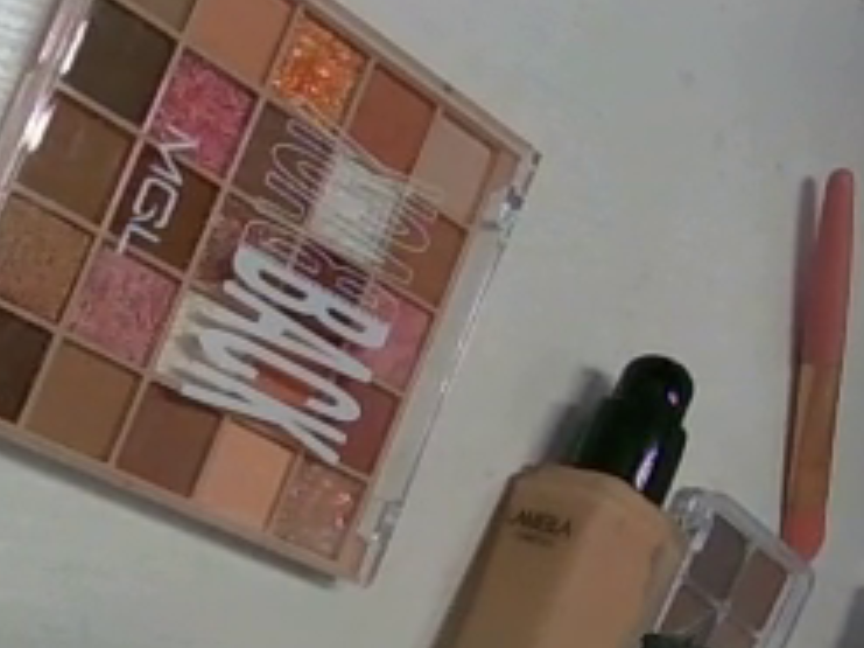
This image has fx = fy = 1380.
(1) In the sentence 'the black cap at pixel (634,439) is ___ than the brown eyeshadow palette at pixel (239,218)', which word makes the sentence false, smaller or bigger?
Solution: bigger
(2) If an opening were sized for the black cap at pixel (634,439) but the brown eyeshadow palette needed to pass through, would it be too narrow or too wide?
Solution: too narrow
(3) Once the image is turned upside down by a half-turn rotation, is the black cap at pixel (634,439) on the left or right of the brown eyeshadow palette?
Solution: left
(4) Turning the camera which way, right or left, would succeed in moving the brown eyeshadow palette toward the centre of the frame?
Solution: left
